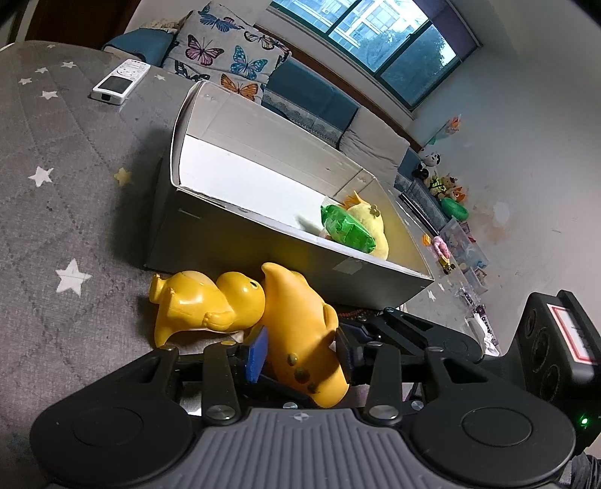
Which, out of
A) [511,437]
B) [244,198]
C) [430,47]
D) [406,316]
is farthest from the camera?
[430,47]

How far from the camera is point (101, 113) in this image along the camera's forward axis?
0.21 metres

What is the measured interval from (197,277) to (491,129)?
2851mm

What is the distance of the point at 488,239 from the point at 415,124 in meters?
1.57

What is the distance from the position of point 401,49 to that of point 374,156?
144.1cm

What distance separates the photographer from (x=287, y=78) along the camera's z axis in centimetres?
152.1

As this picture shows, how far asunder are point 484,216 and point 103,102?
2498mm

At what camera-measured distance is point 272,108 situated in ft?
5.23

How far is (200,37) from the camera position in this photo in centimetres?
100.1

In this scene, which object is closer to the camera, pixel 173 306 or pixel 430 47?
pixel 173 306

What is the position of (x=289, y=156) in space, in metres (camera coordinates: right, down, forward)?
(-0.017, -0.135, 0.330)

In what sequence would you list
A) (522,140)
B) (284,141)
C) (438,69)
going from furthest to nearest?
(438,69), (522,140), (284,141)

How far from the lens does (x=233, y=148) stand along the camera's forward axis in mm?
299

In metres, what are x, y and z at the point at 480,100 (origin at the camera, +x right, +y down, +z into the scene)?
(1.784, -1.650, 2.020)

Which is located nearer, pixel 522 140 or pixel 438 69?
pixel 522 140

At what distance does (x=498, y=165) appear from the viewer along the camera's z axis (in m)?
1.88

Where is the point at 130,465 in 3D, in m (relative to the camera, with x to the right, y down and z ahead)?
(-0.034, 0.040, 0.036)

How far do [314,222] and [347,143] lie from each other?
5.988 feet

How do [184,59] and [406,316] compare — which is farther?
[184,59]

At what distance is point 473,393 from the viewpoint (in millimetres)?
60

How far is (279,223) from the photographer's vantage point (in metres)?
0.16

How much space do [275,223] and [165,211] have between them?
0.202 ft

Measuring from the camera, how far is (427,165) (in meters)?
2.41
